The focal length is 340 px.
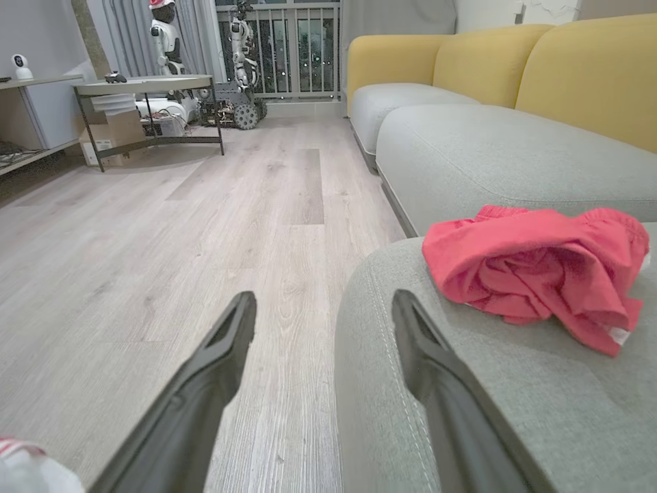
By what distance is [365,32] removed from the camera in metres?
3.260

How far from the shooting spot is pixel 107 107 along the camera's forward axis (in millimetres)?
2064

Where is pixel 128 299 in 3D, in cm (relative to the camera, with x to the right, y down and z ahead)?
(-56.8, 15.1, 96.1)

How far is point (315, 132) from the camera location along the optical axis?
290.3cm

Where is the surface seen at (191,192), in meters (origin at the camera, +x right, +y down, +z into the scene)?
(-0.683, -0.271, 1.708)

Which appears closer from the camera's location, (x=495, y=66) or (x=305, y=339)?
(x=305, y=339)

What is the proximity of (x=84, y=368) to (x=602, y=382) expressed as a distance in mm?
909

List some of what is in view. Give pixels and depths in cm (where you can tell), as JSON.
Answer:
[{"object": "metal-legged table", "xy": [147, 90]}, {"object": "crumpled red garment", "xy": [534, 274], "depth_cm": 28.9}]

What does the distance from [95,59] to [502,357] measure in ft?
10.105

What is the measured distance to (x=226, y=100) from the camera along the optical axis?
321.4cm

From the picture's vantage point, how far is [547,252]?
0.286 meters

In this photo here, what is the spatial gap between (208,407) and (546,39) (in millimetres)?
1826

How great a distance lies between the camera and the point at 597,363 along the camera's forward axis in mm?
266

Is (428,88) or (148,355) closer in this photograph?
(148,355)

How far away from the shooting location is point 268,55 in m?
3.685

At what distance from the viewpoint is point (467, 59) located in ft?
6.754

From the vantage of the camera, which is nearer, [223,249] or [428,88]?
[223,249]

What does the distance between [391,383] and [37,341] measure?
0.937 meters
